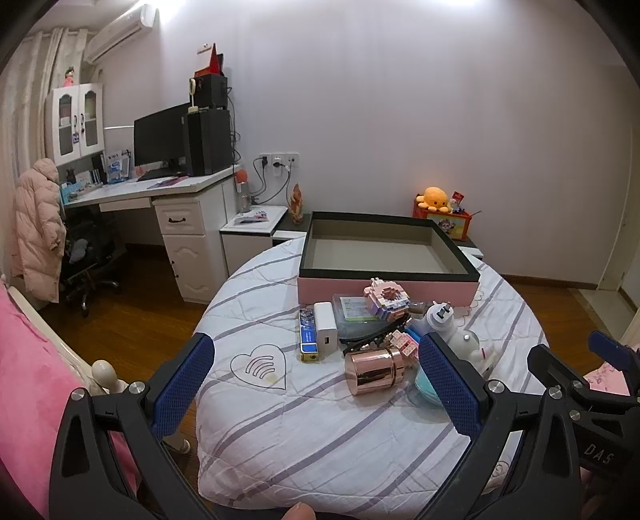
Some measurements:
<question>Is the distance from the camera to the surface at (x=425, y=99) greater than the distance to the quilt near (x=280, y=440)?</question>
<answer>Yes.</answer>
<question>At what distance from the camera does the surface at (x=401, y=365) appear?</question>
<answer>22.4 centimetres from the camera.</answer>
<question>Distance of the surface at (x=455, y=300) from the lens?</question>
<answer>I'd estimate 34.5 centimetres.</answer>
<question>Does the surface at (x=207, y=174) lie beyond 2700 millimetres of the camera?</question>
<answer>No.</answer>
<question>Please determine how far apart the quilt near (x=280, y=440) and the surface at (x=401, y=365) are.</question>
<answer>Around 14.0 centimetres, point to point.</answer>
